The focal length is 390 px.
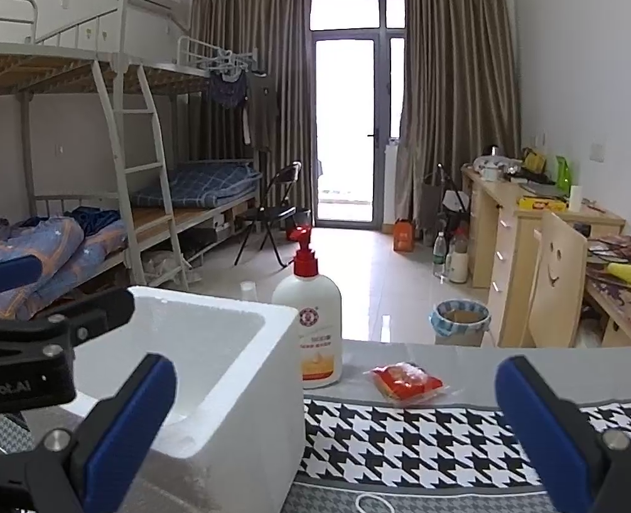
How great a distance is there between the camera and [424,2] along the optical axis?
295.3cm

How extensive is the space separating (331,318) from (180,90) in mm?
3445

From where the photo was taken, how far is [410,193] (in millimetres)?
3509

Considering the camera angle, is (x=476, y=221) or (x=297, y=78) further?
(x=297, y=78)

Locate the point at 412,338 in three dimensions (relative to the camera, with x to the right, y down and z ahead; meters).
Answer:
(0.507, 0.436, 1.960)

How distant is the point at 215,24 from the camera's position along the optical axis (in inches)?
137.12

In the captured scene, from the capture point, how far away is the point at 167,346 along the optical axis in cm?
34.2

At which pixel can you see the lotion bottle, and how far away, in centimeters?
(314, 322), 42.2 centimeters

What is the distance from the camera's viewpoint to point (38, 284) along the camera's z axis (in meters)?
1.215

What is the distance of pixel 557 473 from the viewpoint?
0.065 m

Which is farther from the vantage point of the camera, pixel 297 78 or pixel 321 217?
pixel 321 217

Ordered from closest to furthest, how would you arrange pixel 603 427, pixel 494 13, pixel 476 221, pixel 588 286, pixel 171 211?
pixel 603 427, pixel 588 286, pixel 171 211, pixel 476 221, pixel 494 13

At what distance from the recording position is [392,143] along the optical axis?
3599mm

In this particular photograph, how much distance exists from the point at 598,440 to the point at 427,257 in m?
3.206

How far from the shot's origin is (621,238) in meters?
1.002

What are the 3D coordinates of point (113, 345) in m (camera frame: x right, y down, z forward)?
(-0.181, 0.079, 0.304)

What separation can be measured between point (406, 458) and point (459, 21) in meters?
3.723

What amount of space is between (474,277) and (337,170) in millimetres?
1932
